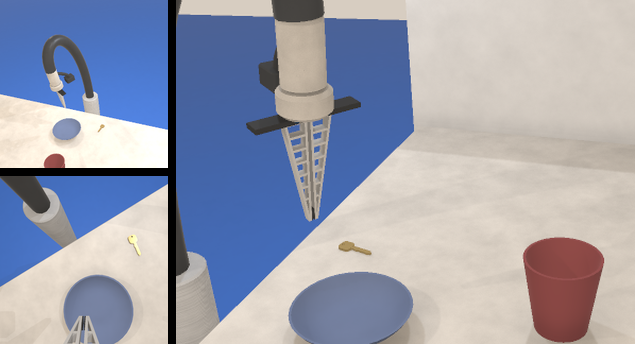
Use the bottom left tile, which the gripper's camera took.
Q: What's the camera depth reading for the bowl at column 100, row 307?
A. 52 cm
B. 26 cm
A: B
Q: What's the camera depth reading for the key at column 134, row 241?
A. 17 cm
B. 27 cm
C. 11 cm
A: B
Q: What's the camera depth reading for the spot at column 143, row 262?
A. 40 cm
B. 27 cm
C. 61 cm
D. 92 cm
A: B
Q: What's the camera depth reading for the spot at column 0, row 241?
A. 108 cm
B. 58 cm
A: A
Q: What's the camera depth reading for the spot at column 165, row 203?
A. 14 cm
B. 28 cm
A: B
